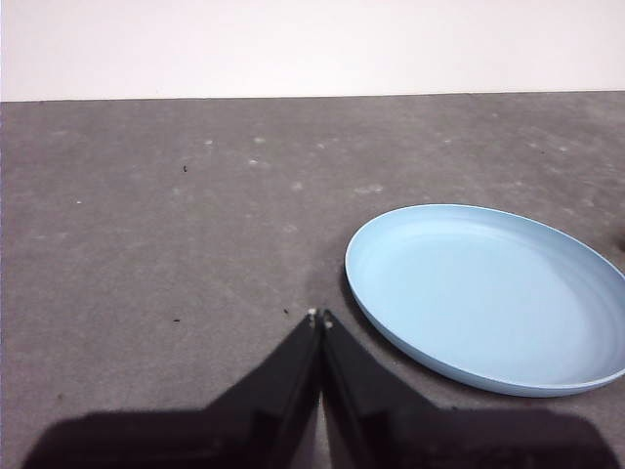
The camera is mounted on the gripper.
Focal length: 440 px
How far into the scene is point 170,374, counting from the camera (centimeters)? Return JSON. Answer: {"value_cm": 25.5}
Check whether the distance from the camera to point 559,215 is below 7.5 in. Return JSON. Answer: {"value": false}
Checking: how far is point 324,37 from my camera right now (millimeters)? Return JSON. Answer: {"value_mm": 719}
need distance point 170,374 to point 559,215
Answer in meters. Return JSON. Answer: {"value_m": 0.392}
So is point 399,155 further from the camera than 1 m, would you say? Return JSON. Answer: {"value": false}
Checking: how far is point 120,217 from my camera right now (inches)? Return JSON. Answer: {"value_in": 15.6}
